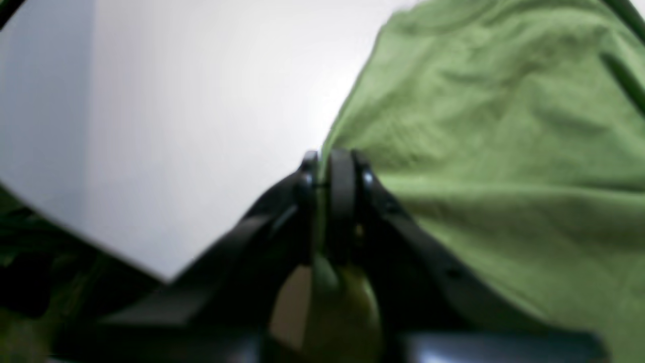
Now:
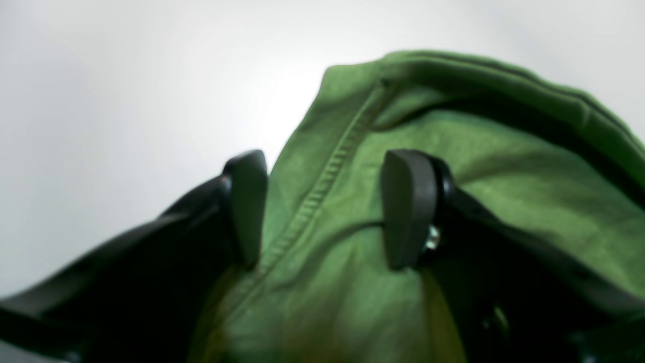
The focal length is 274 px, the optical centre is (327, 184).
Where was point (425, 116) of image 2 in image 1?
out of view
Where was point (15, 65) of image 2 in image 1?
out of view
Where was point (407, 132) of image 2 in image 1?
out of view
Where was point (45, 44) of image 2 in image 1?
out of view
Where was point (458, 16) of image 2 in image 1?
out of view
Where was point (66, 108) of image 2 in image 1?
out of view
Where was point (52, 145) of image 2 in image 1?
out of view
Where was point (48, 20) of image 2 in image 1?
out of view
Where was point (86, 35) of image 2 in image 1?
out of view
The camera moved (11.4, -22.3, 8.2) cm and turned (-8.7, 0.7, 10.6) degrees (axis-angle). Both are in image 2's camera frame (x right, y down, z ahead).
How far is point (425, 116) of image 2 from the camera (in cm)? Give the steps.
Same point in image 1: out of view, so can't triangulate
Depth ~ 11.4 cm
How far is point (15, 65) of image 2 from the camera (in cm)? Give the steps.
Same point in image 1: out of view, so can't triangulate
Depth ~ 11.8 cm
